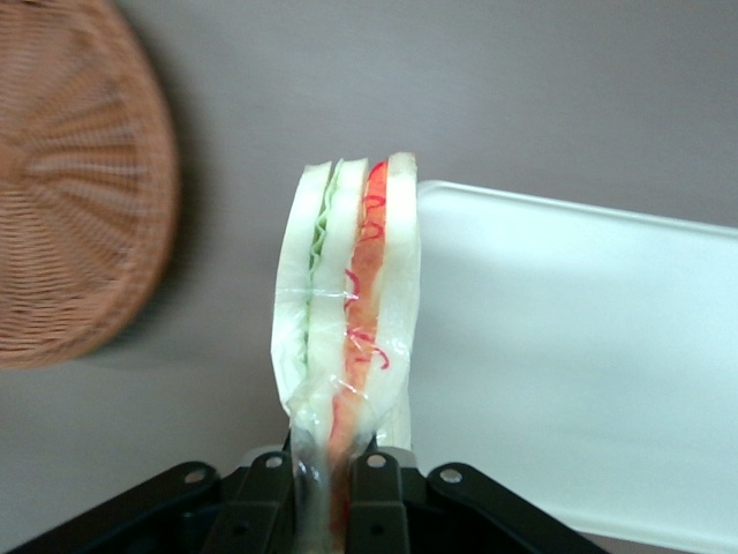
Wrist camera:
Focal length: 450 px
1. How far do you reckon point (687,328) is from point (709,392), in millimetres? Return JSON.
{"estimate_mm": 58}
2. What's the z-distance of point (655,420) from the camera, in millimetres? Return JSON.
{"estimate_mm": 355}
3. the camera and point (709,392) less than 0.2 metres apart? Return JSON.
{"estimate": false}
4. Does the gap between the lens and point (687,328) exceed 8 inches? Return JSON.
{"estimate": true}
